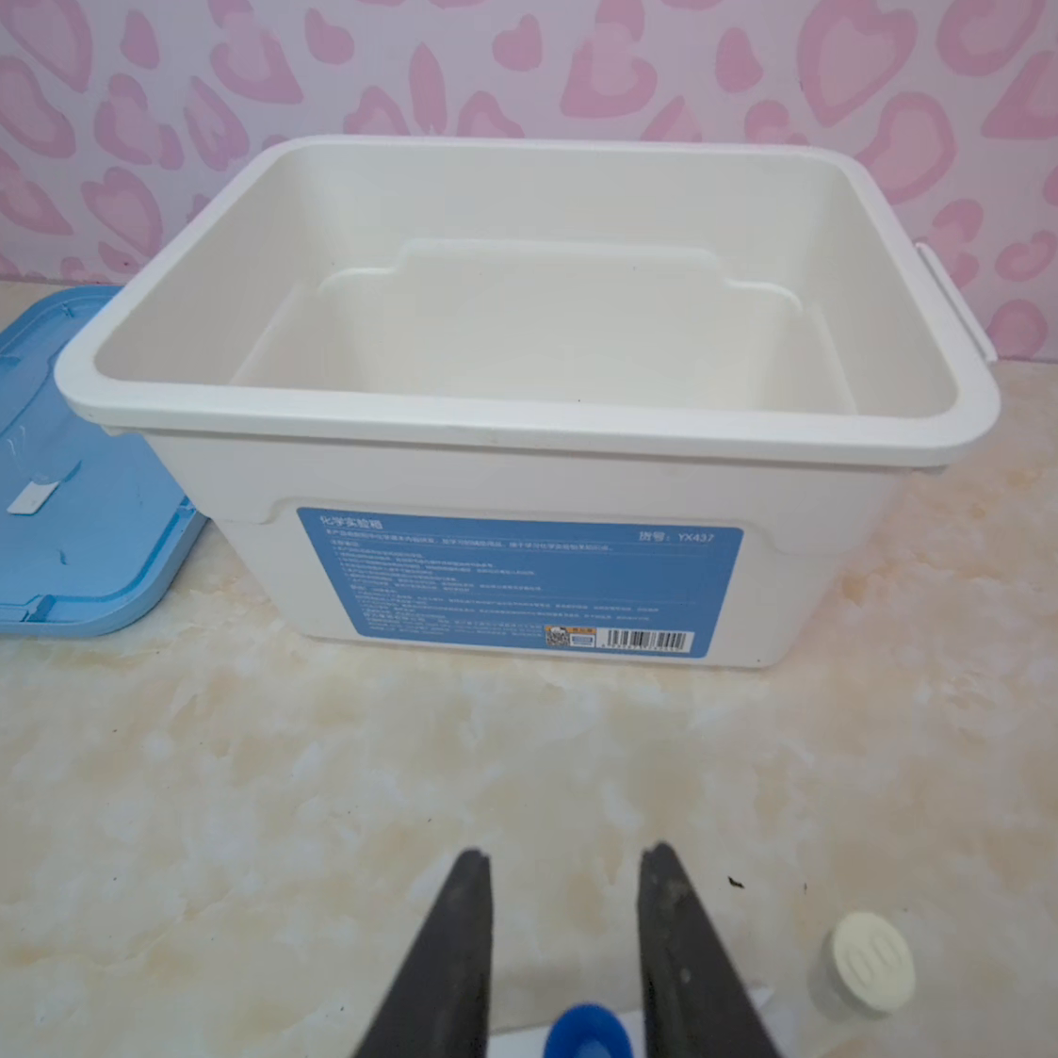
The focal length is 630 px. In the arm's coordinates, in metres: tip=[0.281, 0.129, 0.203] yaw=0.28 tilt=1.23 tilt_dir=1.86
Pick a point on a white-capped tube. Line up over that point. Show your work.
White-capped tube: pixel (872, 964)
Spot straight below the gripper: (568, 1053)
Error right in the image: about 0.058 m
Error up in the image: about -0.004 m
Image right, in the arm's axes = (cos(yaw), sin(yaw)) = (cos(0.28), sin(0.28)) = (0.961, 0.276)
Image up, in the arm's axes = (-sin(yaw), cos(yaw)) = (-0.276, 0.961)
Move = error right * image right + error up * image up = 0.058 * (0.961, 0.276) + (-0.004) * (-0.276, 0.961) = (0.057, 0.012) m
Target = tip + move = (0.281, 0.129) + (0.057, 0.012) = (0.338, 0.141) m
Distance to move = sqrt(0.057^2 + 0.012^2) = 0.058 m
Lined up to begin with (within 0.02 m)? 0.058 >= 0.02, so no
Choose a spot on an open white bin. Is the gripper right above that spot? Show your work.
Open white bin: pixel (543, 474)
Spot straight below the gripper: (568, 1053)
Error right in the image: about -0.005 m
Error up in the image: about 0.138 m
Image right, in the arm's axes = (cos(yaw), sin(yaw)) = (cos(0.28), sin(0.28)) = (0.961, 0.276)
Image up, in the arm's axes = (-sin(yaw), cos(yaw)) = (-0.276, 0.961)
Move = error right * image right + error up * image up = -0.005 * (0.961, 0.276) + 0.138 * (-0.276, 0.961) = (-0.043, 0.131) m
Target = tip + move = (0.281, 0.129) + (-0.043, 0.131) = (0.238, 0.260) m
Distance to move = sqrt((-0.043)^2 + 0.131^2) = 0.138 m
Lined up (within 0.02 m)? 0.138 >= 0.02, so no
